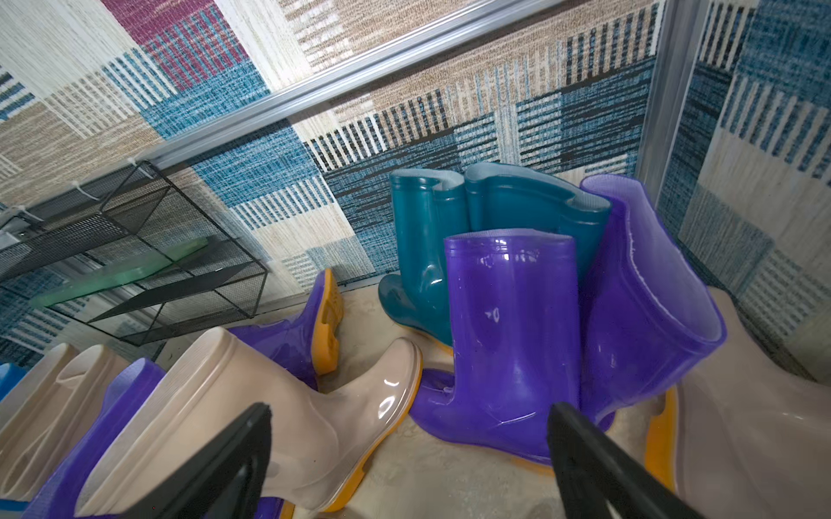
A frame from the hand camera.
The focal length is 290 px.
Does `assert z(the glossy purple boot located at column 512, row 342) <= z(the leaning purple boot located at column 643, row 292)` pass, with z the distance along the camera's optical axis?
no

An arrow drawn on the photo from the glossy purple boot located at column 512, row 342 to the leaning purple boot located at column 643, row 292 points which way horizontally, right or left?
right

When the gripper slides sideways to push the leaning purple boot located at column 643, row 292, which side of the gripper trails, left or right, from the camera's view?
left

